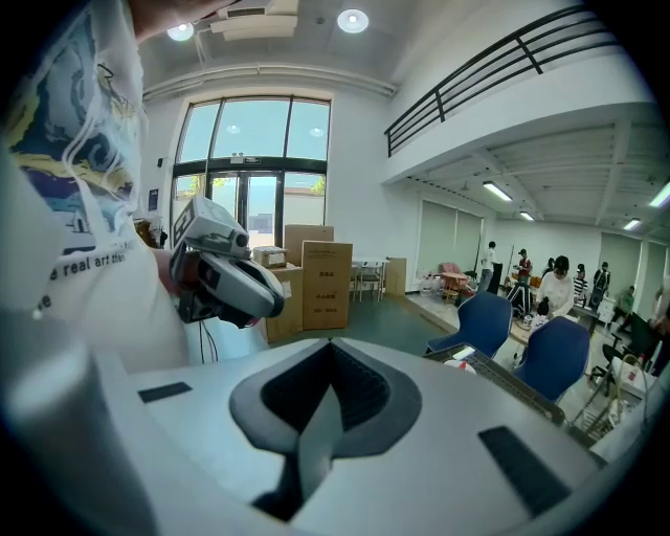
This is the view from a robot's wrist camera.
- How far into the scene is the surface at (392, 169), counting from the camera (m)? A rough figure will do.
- 2.68 m
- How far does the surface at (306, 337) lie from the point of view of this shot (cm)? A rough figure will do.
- 168 cm
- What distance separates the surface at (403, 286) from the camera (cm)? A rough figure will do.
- 354 cm
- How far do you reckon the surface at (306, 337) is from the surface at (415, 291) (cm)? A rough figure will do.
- 332 cm
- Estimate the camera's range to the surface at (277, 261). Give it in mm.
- 1614 mm
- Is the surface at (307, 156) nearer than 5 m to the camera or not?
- yes
